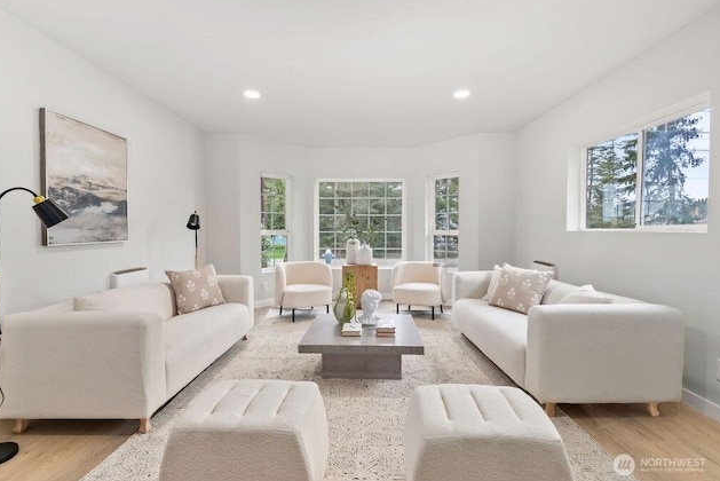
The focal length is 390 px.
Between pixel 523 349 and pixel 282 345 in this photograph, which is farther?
pixel 282 345

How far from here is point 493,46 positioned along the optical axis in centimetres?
279

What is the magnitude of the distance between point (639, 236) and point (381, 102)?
2619 millimetres

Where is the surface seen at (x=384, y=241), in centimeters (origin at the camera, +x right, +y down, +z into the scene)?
(40, 1, 647)

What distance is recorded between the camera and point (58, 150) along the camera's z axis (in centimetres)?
274

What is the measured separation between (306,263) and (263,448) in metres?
3.92

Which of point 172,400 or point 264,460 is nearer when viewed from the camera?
point 264,460

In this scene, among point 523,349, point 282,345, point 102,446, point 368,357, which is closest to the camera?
point 102,446

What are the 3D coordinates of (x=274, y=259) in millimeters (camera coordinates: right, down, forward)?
(-1333, 293, 5991)

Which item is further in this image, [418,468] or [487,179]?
[487,179]

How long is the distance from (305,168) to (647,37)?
4627 millimetres

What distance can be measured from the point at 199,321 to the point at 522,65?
3333 mm

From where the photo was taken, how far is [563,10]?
235cm

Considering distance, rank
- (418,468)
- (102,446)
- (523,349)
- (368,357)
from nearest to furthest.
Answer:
(418,468)
(102,446)
(523,349)
(368,357)

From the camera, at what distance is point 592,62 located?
3.06 metres

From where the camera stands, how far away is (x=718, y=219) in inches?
92.1

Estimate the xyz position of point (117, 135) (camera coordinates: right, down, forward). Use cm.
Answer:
(-216, -93, 343)

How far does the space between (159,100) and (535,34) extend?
11.7 feet

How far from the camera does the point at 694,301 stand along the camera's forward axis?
98.8 inches

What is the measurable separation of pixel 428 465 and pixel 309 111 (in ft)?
12.5

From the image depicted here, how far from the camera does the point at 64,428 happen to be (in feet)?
7.35

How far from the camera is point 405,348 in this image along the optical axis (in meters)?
2.71

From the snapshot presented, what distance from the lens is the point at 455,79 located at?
3429 mm
